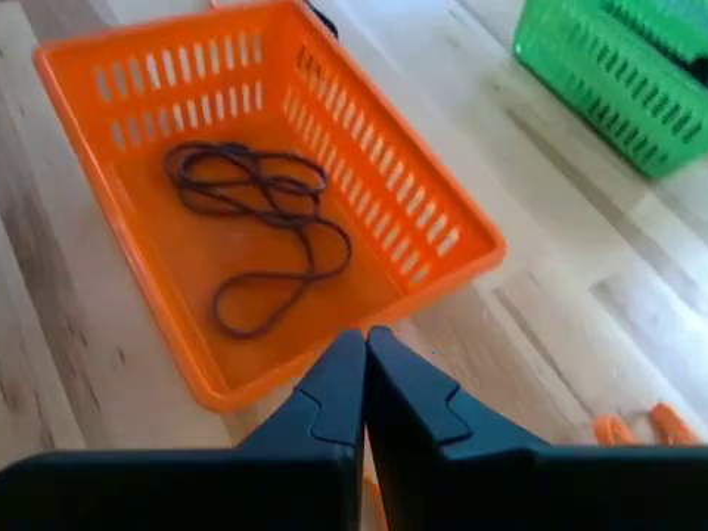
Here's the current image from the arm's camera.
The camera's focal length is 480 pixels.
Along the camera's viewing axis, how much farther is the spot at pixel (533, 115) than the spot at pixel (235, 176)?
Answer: about 7.6 cm
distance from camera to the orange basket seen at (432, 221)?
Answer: about 18.5 cm
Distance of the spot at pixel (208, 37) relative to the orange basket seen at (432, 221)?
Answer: about 12.3 cm
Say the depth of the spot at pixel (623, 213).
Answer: about 27.2 cm
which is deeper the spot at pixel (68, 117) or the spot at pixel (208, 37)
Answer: the spot at pixel (208, 37)
